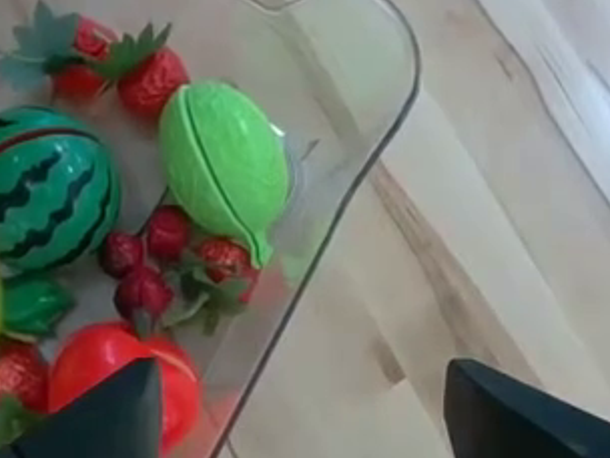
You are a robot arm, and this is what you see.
the point at <504, 346> depth from viewpoint: 318mm
dist the point at <55, 157> to the point at <504, 346>: 220mm
the point at <548, 57> range from camera: 364mm
lens-to-point at <508, 316> distance: 322mm
the point at <265, 227> distance from lens: 270mm
the point at <81, 155>–the point at <265, 227> distance: 78mm
